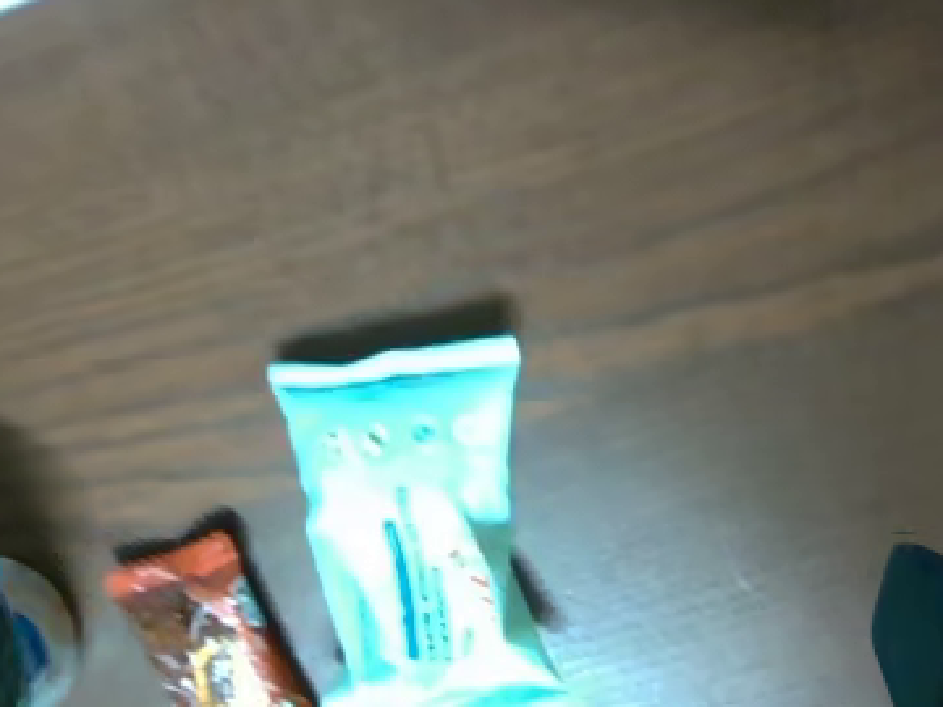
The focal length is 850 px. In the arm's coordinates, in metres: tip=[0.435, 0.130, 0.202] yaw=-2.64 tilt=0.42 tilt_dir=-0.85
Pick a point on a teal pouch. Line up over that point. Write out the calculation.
Teal pouch: pixel (399, 417)
Where the gripper would land: (480, 427)
Error right in the image: about -0.027 m
Error up in the image: about 0.002 m
Image right, in the arm's axes = (cos(yaw), sin(yaw)) = (cos(-2.64), sin(-2.64)) = (-0.877, -0.481)
Image up, in the arm's axes = (-sin(yaw), cos(yaw)) = (0.481, -0.877)
Move = error right * image right + error up * image up = -0.027 * (-0.877, -0.481) + 0.002 * (0.481, -0.877) = (0.025, 0.011) m
Goal = tip + move = (0.435, 0.130) + (0.025, 0.011) = (0.460, 0.141) m
Length of the move = sqrt(0.025^2 + 0.011^2) = 0.027 m
Lined up before the move (within 0.02 m)? 0.027 >= 0.02, so no
